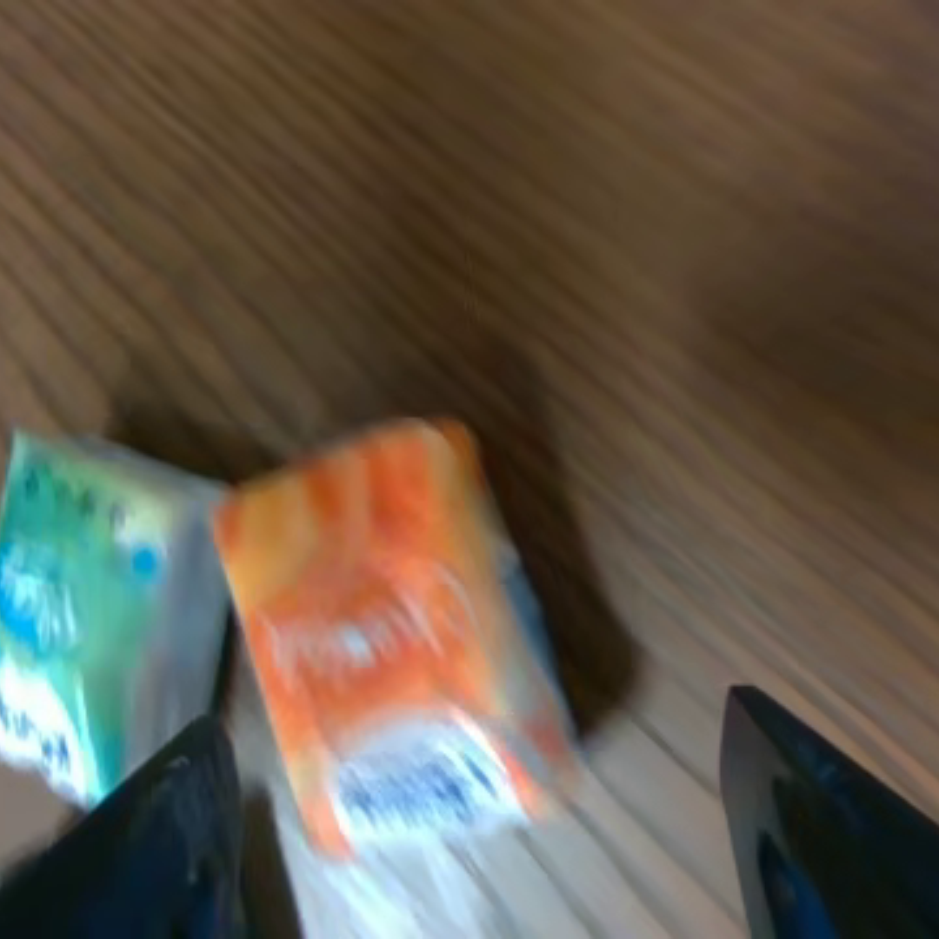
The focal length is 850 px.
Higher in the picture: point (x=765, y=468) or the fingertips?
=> Point (x=765, y=468).
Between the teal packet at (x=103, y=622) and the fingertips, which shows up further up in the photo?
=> The teal packet at (x=103, y=622).
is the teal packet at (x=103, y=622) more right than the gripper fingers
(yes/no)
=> no
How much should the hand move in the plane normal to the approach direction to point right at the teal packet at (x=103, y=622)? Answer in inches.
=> Left by 2.9 in, then down by 1.2 in.
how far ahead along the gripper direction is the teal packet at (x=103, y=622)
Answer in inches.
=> Roughly 2.9 in.
